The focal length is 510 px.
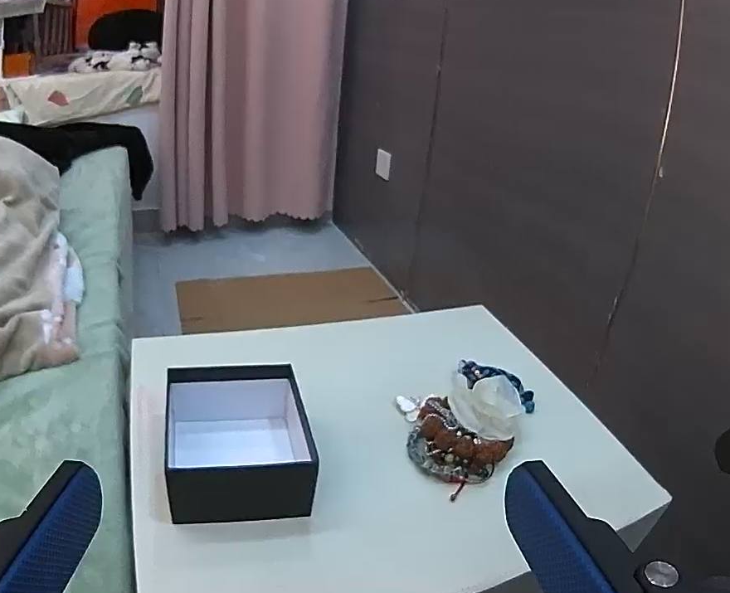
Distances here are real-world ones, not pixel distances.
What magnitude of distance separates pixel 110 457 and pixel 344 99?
1.818 metres

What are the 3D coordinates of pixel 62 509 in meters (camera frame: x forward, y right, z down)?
(0.080, -0.058, 0.041)

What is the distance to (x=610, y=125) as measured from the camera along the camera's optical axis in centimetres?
82.1

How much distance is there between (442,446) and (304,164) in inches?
65.19

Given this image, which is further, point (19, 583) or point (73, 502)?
point (73, 502)

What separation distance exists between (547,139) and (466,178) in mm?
309

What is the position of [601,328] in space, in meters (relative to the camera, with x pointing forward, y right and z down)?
(0.891, 0.449, 0.056)

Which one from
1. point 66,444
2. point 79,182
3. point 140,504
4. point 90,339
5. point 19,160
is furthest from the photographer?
point 79,182

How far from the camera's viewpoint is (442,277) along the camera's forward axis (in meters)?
1.415

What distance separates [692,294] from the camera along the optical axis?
0.699 metres

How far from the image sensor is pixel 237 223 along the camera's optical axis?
207.5 centimetres

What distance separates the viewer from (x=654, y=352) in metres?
0.775

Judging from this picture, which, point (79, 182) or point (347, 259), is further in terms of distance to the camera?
point (347, 259)

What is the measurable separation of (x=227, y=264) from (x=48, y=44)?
5.116 ft

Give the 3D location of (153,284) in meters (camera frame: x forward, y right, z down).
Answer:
(1.545, -0.676, -0.041)

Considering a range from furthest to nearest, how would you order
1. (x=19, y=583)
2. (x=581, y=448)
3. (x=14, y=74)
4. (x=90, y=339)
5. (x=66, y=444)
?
(x=14, y=74), (x=90, y=339), (x=581, y=448), (x=66, y=444), (x=19, y=583)

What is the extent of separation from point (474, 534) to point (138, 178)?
1483mm

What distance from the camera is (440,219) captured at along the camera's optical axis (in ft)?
4.581

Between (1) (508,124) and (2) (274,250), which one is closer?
(1) (508,124)

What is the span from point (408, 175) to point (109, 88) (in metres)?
1.130

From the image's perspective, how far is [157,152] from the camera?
170.7 centimetres

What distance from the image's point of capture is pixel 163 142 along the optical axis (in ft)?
5.425

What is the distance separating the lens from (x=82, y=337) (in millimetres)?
518
